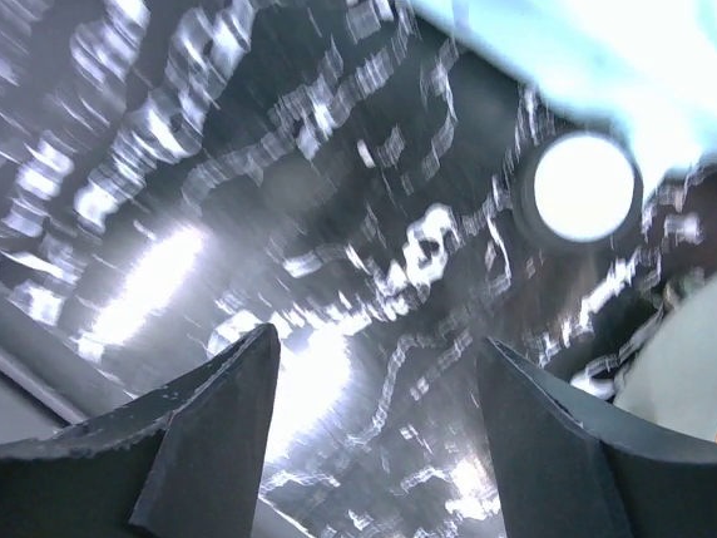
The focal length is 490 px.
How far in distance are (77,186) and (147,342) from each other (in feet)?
0.324

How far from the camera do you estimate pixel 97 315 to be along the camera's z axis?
29.4cm

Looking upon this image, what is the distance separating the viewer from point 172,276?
0.291m

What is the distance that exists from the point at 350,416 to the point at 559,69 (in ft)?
0.703

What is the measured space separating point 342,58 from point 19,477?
271 millimetres

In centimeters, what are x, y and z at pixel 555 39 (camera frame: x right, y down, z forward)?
(7.5, -8.7, 18.4)

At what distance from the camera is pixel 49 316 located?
0.295 metres

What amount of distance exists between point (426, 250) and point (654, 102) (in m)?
0.136

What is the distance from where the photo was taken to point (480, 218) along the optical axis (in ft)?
0.925

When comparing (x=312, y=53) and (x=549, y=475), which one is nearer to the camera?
(x=549, y=475)

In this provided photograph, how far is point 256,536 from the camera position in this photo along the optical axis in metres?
0.303

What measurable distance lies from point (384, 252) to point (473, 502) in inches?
6.42

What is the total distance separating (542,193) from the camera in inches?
9.25

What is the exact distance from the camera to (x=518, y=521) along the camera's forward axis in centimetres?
10.1

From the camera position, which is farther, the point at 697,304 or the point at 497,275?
the point at 497,275

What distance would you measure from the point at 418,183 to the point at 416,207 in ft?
0.044

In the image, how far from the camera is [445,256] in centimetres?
28.4

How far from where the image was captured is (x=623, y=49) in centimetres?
16.4

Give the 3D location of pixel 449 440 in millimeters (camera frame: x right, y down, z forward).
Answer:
(55, 104, 292)

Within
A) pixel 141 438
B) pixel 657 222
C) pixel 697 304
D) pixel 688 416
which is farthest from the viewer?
pixel 657 222

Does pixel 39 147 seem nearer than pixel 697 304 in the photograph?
No

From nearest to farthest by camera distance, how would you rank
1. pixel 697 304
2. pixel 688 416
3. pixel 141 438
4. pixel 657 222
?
pixel 141 438, pixel 688 416, pixel 697 304, pixel 657 222

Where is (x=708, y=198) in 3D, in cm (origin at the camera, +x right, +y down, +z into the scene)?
(20.4, -4.1, 27.6)
